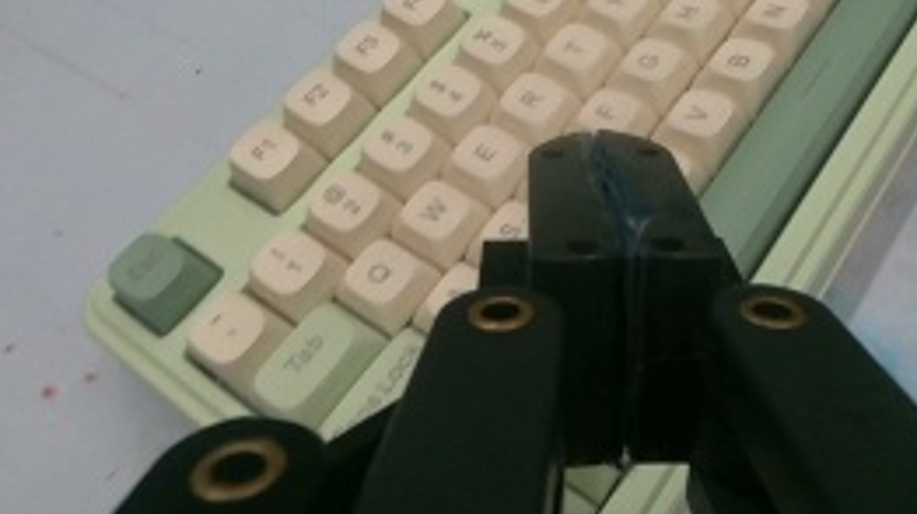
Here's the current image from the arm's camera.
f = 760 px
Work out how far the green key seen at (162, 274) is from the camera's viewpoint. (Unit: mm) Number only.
169
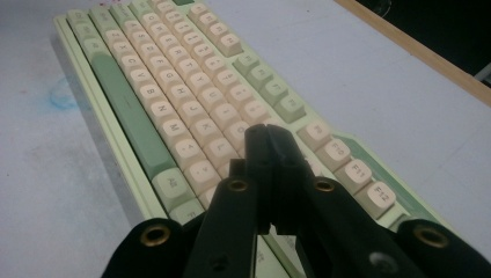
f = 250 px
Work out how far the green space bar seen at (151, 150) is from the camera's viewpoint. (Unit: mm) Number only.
156
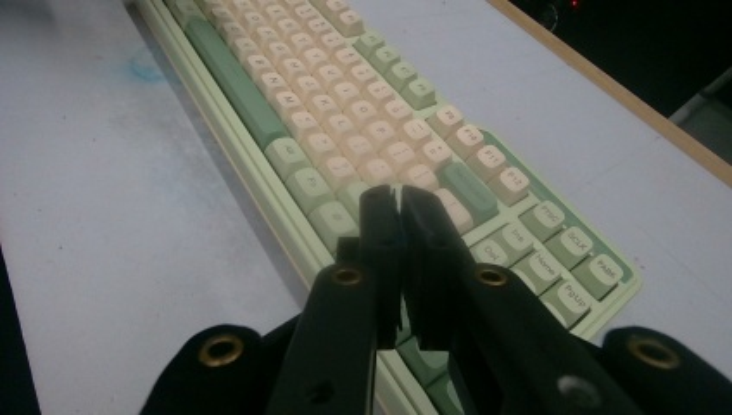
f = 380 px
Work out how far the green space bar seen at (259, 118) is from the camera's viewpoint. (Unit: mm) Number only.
206
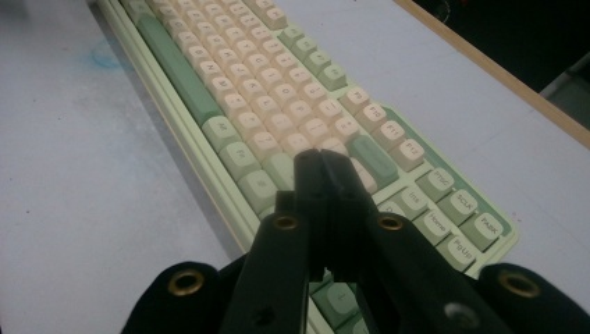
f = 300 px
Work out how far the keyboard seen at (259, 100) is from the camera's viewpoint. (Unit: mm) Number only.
209
